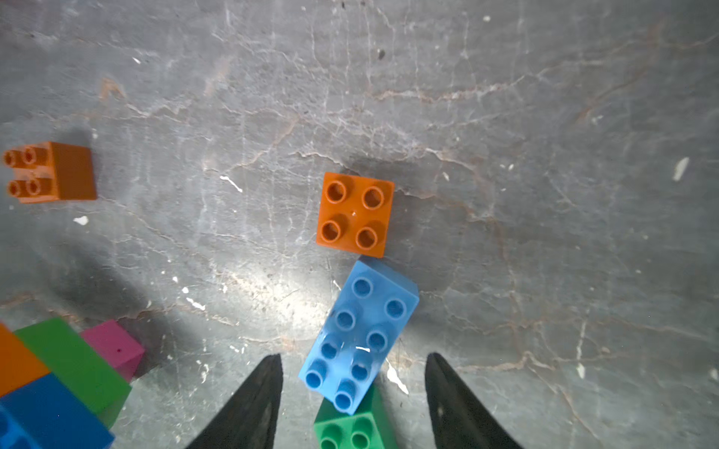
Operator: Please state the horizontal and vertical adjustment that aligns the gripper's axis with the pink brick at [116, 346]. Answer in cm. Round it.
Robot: 15 cm left, 5 cm down
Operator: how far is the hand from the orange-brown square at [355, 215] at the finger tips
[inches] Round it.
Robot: about 2 in
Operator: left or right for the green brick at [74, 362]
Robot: left
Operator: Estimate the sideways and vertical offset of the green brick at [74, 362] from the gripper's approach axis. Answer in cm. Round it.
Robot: 16 cm left, 4 cm down
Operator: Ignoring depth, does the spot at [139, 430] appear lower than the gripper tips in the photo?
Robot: yes
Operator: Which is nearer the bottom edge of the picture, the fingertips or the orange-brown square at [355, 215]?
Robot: the fingertips
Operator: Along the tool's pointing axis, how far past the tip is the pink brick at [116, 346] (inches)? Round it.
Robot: about 2 in
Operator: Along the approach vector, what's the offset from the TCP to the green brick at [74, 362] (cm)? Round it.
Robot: about 3 cm
